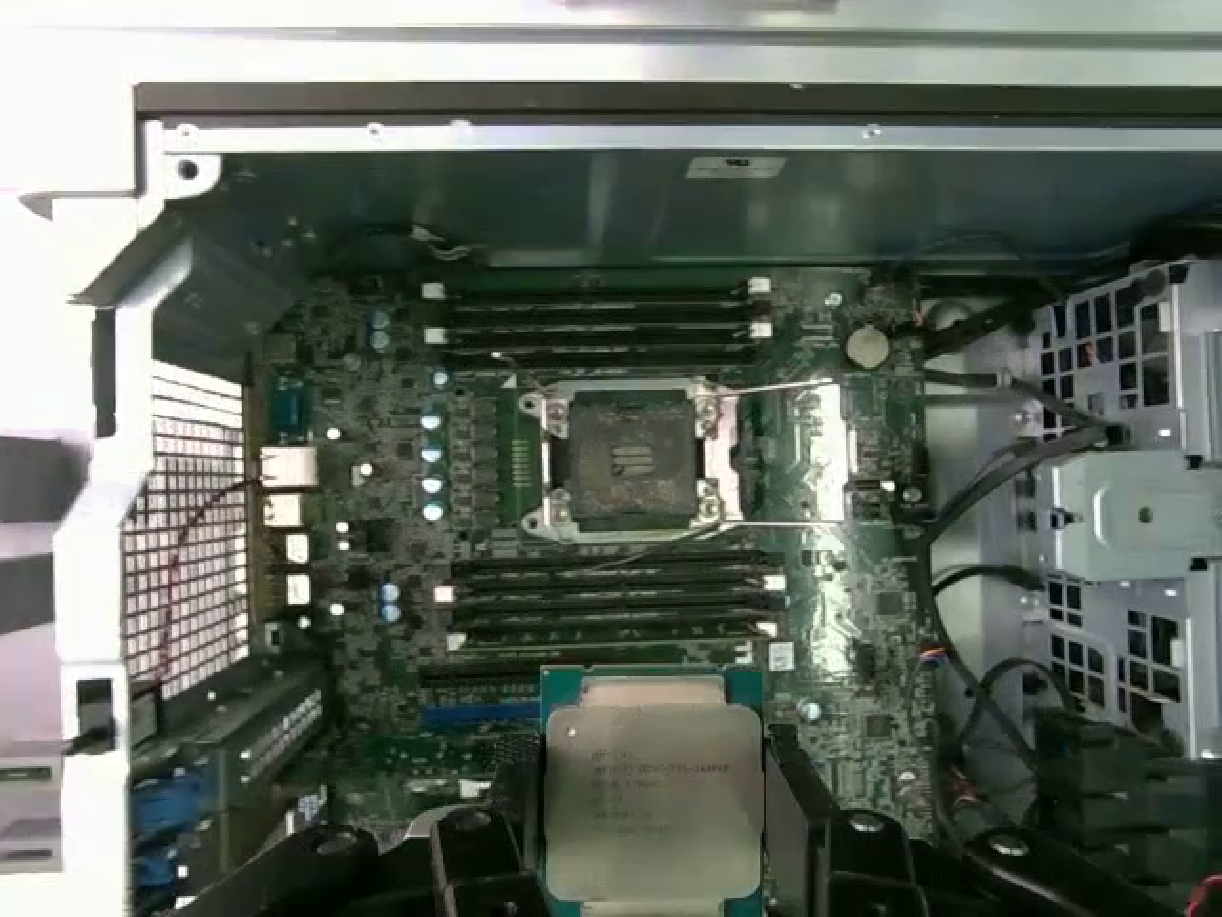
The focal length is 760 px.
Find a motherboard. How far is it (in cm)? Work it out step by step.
Pixel: (608, 467)
Endpoints: (310, 556), (904, 548)
Apparent size = √((904 − 310)² + (556 − 548)²) = 594 px
Real size ≈ 27.6 cm
Depth = focal length × real size / apparent size = 760 × 27.6 / 594 = 35.3 cm
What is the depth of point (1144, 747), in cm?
29.2
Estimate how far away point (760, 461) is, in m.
0.359
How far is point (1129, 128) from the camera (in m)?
0.215
